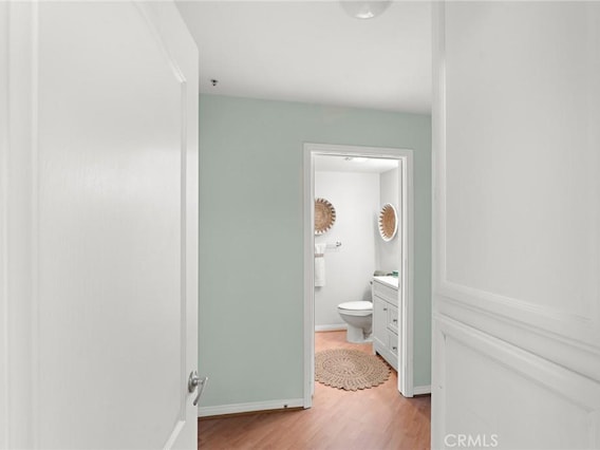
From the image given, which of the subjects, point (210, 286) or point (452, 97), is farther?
point (210, 286)

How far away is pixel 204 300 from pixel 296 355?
871 millimetres

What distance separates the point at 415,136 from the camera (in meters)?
2.95

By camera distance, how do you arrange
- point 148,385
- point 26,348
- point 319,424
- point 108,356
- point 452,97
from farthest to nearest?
1. point 319,424
2. point 452,97
3. point 148,385
4. point 108,356
5. point 26,348

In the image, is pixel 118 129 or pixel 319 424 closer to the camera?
pixel 118 129

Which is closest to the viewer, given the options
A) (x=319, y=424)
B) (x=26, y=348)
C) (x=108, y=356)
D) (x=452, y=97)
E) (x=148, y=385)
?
(x=26, y=348)

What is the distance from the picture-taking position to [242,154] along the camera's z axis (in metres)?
2.68

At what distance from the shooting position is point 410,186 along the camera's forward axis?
2.91 metres

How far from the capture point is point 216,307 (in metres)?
2.64

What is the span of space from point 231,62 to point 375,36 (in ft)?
3.01

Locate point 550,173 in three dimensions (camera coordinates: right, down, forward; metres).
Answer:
(0.53, -0.11, 0.68)

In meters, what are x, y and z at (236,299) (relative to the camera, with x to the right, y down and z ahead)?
(-0.50, 0.59, 2.67)

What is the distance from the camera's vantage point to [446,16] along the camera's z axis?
3.45 feet

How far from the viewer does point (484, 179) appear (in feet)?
2.88

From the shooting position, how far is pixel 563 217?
650 mm

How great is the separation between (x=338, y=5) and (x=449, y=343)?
1.55 meters

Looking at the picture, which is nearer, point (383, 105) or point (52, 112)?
point (52, 112)

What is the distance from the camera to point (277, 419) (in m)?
2.56

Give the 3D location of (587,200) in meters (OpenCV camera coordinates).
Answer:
(0.54, -0.05, 0.60)

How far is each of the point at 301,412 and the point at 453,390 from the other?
1968 millimetres

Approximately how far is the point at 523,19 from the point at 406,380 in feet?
9.33

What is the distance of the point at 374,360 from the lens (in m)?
3.62

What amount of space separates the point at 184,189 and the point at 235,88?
183cm
